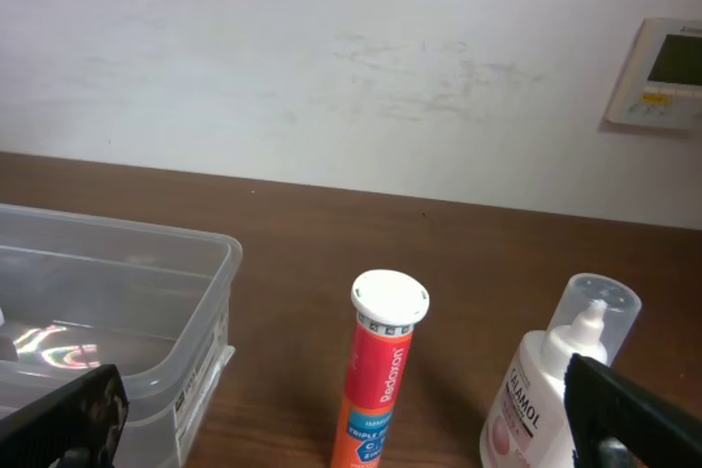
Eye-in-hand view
> The white bottle located at (527, 441): still ahead of the fingertips after they advance 6 centimetres in the direction they face?
yes
> Looking through the wrist camera, do I go up or down to face the white bottle located at (527, 441) head-on?
down
> Left or right: where is the white bottle located at (527, 441) relative to the jaws?
right
